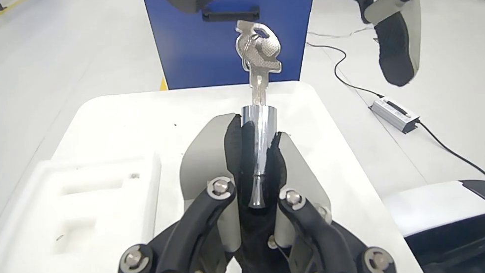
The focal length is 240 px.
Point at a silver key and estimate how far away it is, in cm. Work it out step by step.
Pixel: (257, 44)
Endpoints: (242, 65), (277, 54)
Span in pixels = sqrt((277 - 242)**2 + (65 - 54)**2) = 37 px
Real span ~ 2.1 cm
Distance = focal length * real span / span in pixels = 240 * 2.1 / 37 = 13.6 cm
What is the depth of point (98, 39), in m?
2.17
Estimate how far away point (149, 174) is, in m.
0.39
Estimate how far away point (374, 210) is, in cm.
39.0
